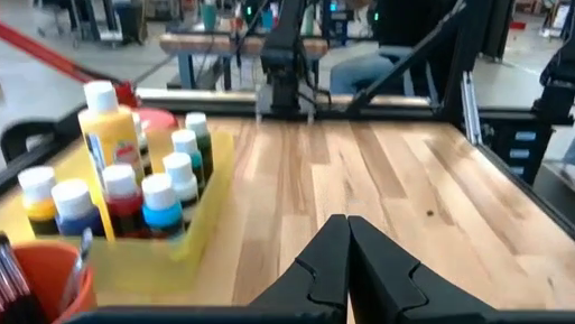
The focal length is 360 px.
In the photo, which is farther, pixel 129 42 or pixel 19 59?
pixel 129 42

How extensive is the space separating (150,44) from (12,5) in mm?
1983

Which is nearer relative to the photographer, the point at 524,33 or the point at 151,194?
the point at 151,194

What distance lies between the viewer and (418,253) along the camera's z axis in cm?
39.8

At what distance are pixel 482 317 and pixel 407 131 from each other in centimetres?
73.7

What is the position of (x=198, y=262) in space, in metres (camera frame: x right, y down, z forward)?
(-0.091, 0.104, 0.378)

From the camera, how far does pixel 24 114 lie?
3.08m

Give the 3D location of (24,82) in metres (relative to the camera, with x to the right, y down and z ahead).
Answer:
(-2.617, -0.790, 3.829)

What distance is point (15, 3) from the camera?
5484 millimetres

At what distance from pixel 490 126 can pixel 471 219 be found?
0.41m

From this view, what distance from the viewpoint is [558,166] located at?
2.54m

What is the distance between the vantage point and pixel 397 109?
803mm

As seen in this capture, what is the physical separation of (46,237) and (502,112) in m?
0.86

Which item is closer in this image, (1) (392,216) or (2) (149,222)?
(2) (149,222)

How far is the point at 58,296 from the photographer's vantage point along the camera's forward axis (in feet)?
0.74

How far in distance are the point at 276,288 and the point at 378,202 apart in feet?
1.48

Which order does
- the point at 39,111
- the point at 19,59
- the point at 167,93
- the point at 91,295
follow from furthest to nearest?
the point at 19,59 → the point at 39,111 → the point at 167,93 → the point at 91,295

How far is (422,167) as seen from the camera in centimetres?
59.1

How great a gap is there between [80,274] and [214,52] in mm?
1669

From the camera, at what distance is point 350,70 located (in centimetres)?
229.8

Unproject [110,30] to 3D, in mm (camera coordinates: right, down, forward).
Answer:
(-2488, -1848, 5367)

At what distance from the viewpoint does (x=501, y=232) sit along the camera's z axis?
432 mm

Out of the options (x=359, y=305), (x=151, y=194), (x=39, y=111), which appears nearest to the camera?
(x=359, y=305)
